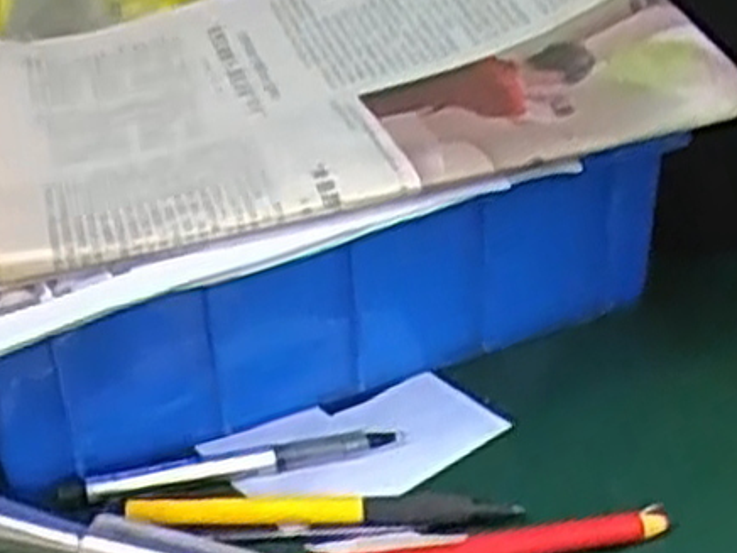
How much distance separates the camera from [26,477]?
44.5cm

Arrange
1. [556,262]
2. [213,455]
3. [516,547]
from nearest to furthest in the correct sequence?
[516,547] < [213,455] < [556,262]

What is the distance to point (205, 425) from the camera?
17.90 inches

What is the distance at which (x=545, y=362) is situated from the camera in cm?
49.8

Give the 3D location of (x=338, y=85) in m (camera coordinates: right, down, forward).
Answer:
(-0.011, -0.071, 0.463)

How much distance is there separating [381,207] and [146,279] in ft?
0.26

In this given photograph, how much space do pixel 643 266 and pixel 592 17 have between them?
0.350ft

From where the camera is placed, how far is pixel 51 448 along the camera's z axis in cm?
45.1

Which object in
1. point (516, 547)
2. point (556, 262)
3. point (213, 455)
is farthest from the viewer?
point (556, 262)

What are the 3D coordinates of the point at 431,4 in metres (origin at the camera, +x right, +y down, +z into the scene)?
(0.024, -0.106, 0.487)

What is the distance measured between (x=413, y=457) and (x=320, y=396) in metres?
0.05

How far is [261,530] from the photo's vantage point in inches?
16.33

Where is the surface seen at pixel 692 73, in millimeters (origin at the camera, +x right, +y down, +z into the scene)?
(109, -68, 425)

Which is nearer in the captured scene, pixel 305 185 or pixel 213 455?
pixel 305 185

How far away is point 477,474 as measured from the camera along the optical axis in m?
0.45

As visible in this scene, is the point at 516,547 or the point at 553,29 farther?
the point at 553,29

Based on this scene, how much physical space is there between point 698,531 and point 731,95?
14.5 centimetres

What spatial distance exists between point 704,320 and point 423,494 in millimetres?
148

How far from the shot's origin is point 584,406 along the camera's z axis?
0.49 meters

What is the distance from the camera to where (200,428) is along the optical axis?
0.46 meters

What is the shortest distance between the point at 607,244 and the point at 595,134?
8.4 centimetres

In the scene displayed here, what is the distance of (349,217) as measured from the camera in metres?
0.40
